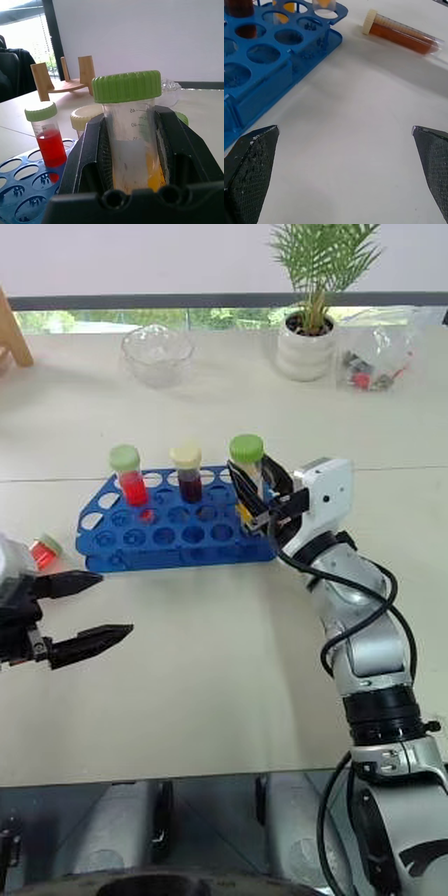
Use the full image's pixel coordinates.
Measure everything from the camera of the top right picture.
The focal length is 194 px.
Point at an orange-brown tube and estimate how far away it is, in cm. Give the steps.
Location: (401, 34)
Opposite edges: (364, 19), (434, 51)
Size in pixels = √((434 − 364)² + (51 − 19)²) = 77 px
True size ≈ 11.2 cm
Distance from the camera = focal length × true size / size in pixels = 194 × 11.2 / 77 = 28.2 cm
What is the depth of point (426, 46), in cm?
27.5
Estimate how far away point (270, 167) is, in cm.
8.8
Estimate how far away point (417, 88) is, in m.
0.242
